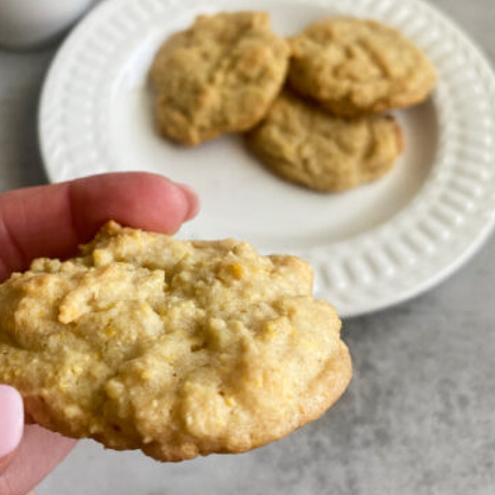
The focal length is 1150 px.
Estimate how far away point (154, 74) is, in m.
0.474
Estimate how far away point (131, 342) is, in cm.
29.8
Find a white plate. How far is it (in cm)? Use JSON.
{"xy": [240, 188], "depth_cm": 44.9}
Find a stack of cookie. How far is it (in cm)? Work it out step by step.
Position in the image: (310, 99)
Endpoints: (151, 74), (419, 102)
Apparent size = sqrt((419 - 151)^2 + (102 - 74)^2) = 269 px
Real size: about 10.7 cm
Distance from the camera = focal length * real size / apparent size = 1150 * 10.7 / 269 = 45.7 cm
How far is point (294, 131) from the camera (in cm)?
45.4
